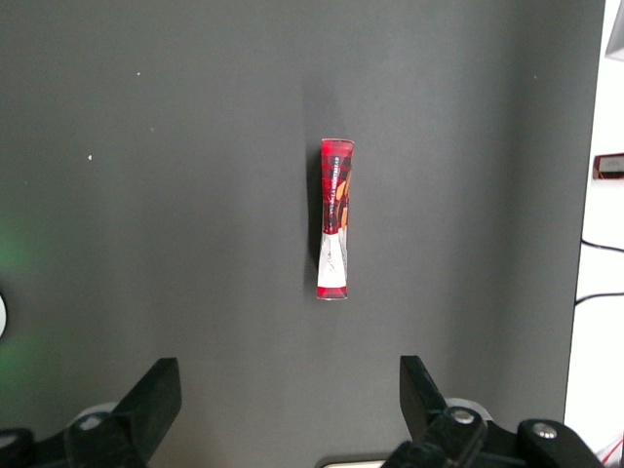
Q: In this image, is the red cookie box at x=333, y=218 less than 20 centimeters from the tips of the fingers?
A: No
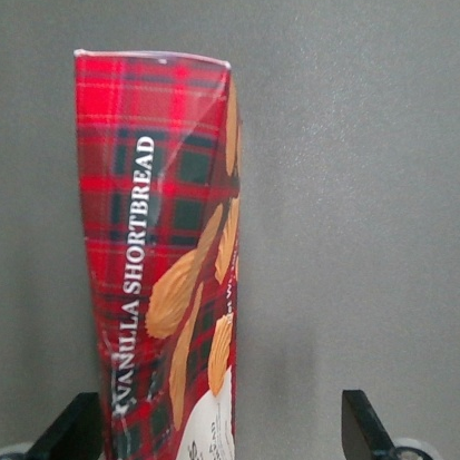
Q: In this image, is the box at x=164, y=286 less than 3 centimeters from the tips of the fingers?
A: No
